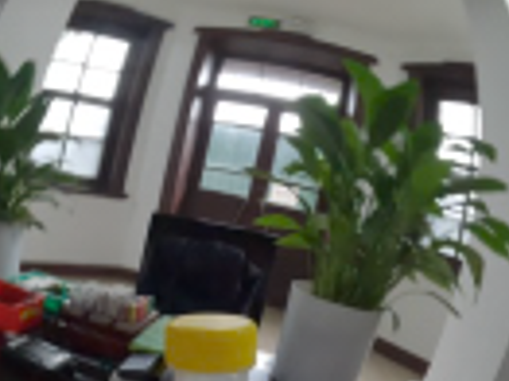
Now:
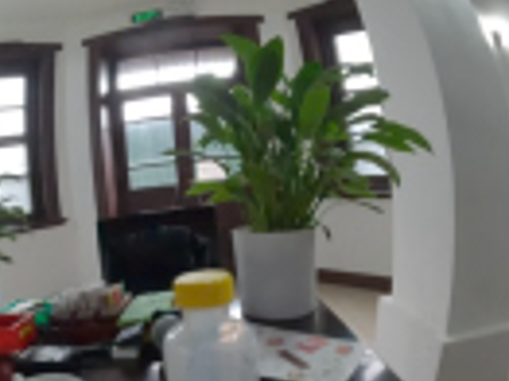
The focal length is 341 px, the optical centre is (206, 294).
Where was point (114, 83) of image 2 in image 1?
[215, 79]
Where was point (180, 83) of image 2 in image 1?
[280, 100]
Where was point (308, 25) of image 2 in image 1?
[420, 82]
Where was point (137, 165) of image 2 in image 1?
[214, 166]
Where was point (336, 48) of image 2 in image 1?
[439, 114]
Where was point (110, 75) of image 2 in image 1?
[213, 70]
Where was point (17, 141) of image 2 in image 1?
[103, 104]
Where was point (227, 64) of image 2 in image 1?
[331, 96]
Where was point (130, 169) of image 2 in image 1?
[205, 168]
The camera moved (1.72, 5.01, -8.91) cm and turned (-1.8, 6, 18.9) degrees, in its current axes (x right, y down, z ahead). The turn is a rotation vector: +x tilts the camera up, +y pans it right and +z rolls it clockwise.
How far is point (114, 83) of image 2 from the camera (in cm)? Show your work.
Match in image 1: (215, 79)
Lens distortion: too large to triangulate
Estimated depth ≈ 316.4 cm
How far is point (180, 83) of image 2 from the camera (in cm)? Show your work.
Match in image 1: (280, 100)
Lens distortion: too large to triangulate
Estimated depth ≈ 319.5 cm
